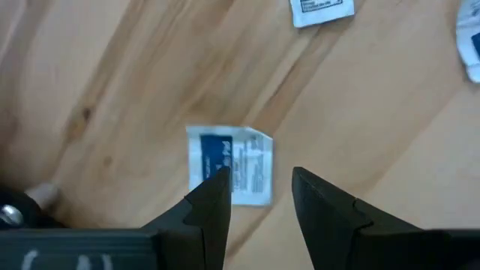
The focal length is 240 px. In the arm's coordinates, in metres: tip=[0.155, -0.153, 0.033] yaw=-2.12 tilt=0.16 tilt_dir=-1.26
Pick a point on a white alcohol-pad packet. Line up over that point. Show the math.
White alcohol-pad packet: pixel (235, 147)
Going straight down, the gripper lands at: (250, 151)
Gap right in the picture ≈ -0.009 m
Gap up in the picture ≈ 0.003 m
Picture right, in the arm's axes = (cos(yaw), sin(yaw)) = (cos(-2.12), sin(-2.12)) = (-0.522, -0.853)
Picture up, in the arm's axes = (-sin(yaw), cos(yaw)) = (0.853, -0.522)
Move = gap right × picture right + gap up × picture up = -0.009 × (-0.522, -0.853) + 0.003 × (0.853, -0.522) = (0.007, 0.006) m
Goal = tip + move = (0.155, -0.153) + (0.007, 0.006) = (0.162, -0.147) m
Distance to move = √(0.007² + 0.006²) = 0.009 m
Lined up already (within 0.02 m)? 0.009 < 0.02, so yes
